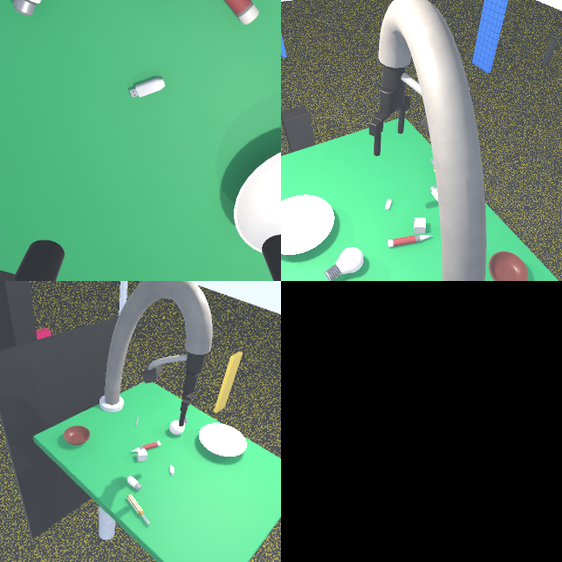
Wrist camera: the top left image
Operator: Figure out whether point 186,22 or point 191,255 is nearer the camera.
Robot: point 186,22
Operator: Guess how far point 154,33 is from the lens. Use m.
Robot: ~0.30 m
Operator: Which one's further back, point 185,250 or the plug at pixel 147,87?
Robot: point 185,250
